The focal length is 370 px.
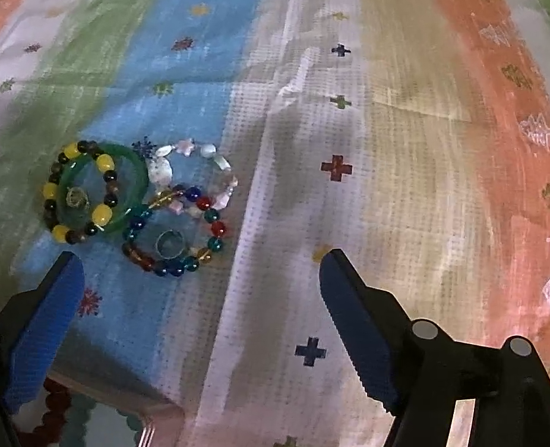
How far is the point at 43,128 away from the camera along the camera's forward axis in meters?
0.260

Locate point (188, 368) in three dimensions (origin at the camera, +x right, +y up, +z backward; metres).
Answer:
(-0.045, -0.084, -0.193)

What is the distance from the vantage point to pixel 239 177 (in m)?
0.237

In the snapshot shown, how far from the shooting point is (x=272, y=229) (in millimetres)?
222

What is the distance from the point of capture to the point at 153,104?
264 millimetres

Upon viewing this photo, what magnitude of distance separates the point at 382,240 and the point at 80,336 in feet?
0.638

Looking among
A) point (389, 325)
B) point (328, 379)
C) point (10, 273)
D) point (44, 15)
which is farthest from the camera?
point (44, 15)

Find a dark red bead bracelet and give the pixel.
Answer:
[48, 415]

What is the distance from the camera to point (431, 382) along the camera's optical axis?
6.8 centimetres

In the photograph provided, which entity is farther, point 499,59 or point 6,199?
point 499,59

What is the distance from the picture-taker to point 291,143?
0.244 metres

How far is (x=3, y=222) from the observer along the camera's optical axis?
222 mm

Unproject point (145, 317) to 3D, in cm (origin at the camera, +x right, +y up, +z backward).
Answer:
(-7.5, -5.8, -20.4)

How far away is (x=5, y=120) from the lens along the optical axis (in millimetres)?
263

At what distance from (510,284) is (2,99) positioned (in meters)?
0.462

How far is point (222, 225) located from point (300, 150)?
73 millimetres

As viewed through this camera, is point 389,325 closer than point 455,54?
Yes

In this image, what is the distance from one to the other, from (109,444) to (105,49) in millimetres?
332

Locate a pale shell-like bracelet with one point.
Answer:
(218,161)
